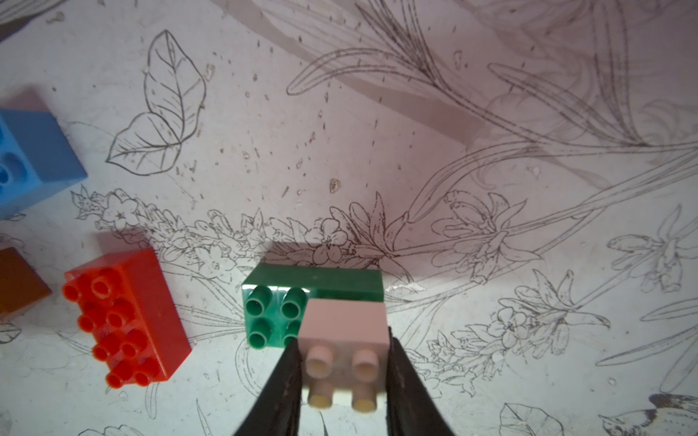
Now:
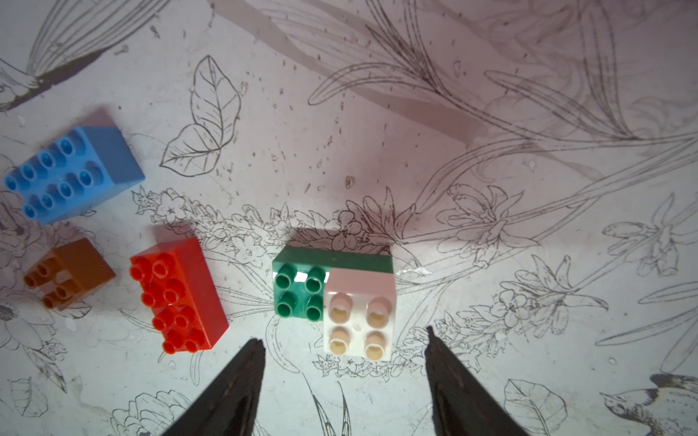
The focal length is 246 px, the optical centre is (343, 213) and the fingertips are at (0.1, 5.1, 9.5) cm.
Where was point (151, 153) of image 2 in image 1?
[94, 146]
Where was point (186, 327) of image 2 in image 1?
[135, 357]
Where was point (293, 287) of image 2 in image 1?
[267, 313]
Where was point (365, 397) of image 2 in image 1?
[348, 427]
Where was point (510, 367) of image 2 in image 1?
[506, 390]
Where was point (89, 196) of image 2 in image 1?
[10, 197]
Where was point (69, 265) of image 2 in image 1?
out of view
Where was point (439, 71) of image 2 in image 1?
[438, 61]
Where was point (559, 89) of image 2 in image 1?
[568, 87]
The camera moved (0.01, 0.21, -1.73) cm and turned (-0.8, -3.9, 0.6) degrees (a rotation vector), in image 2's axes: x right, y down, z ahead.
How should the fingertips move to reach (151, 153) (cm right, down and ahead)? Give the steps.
In image 1: (94, 146)
Lens distortion: small
Without the rotation = (94, 146) rotated by (0.8, 3.9, -0.6) degrees = (124, 149)
Disparity in x = 124 - 151 = -27 px
Pixels from centre = 124 - 343 = -219 px
Depth = (focal length * move right - pixels from centre * move ahead) / disparity = (246 * 0.01 - (-219) * (-1.73)) / (-27) = (2.46 - 378.87) / (-27) = -376.41 / (-27) = 13.9 cm
Right of the camera: about -10.9 cm
Down from the camera: about -3.2 cm
From the fingertips = (right, down, depth) - fingertips = (-10.9, -3.2, 13.9) - (0.1, 5.1, 9.5) = (-11.0, -8.3, 4.4) cm
Between the fingers? no
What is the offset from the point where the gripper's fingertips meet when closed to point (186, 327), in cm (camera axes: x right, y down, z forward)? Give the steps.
In image 1: (135, 357)
Lens distortion: small
Without the rotation = (135, 357) rotated by (0.8, 3.9, -0.6) degrees = (165, 347)
Disparity in x = 165 - 186 = -21 px
Pixels from centre = 165 - 343 = -178 px
Depth = (focal length * move right - pixels from centre * move ahead) / disparity = (246 * 0.01 - (-178) * (-1.73)) / (-21) = (2.46 - 307.94) / (-21) = -305.48 / (-21) = 14.5 cm
Right of the camera: about -9.3 cm
Down from the camera: about 6.4 cm
From the fingertips = (right, down, depth) - fingertips = (-9.3, 6.4, 14.5) - (0.1, 5.1, 9.5) = (-9.4, 1.3, 5.0) cm
Between the fingers? no
